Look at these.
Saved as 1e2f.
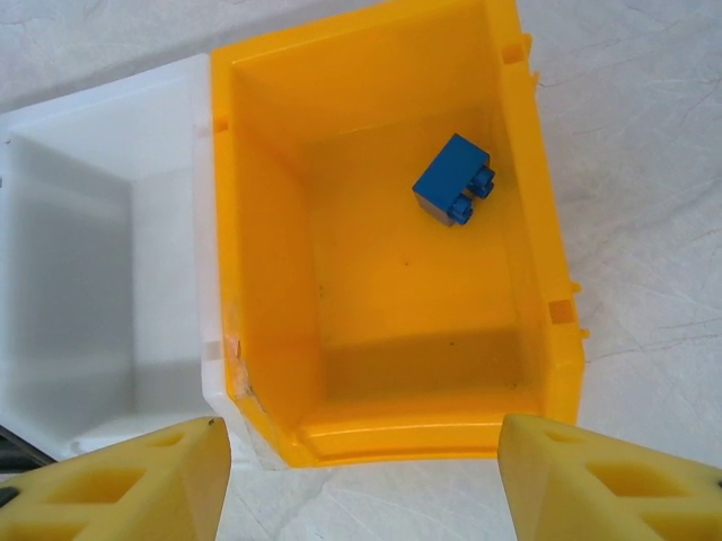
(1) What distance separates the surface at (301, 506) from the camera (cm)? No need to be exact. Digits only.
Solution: 23
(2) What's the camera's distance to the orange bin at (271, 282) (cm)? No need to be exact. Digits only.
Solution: 19
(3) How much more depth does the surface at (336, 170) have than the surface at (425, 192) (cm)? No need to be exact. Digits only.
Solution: 5
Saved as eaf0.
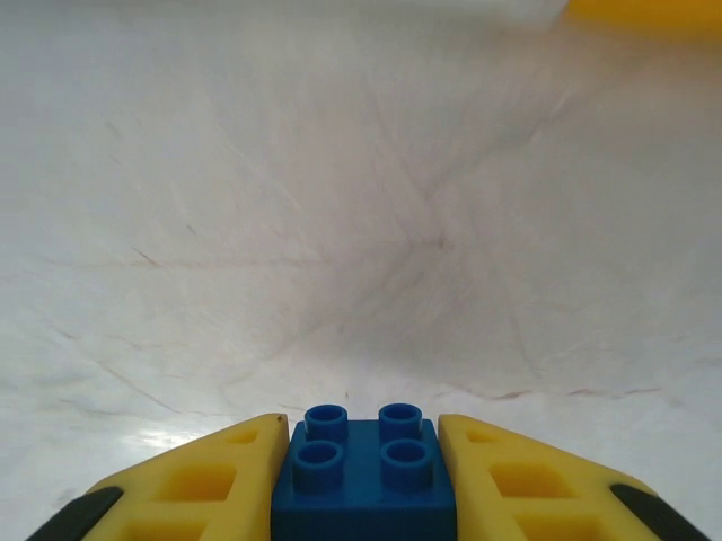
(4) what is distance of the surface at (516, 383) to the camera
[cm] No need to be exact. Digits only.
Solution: 14
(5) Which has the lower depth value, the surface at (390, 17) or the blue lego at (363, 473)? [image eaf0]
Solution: blue lego at (363, 473)
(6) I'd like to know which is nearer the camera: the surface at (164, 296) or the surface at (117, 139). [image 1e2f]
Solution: surface at (117, 139)
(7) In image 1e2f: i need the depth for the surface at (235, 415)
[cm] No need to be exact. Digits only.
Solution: 18
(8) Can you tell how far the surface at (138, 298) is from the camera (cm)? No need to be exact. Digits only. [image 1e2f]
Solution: 27
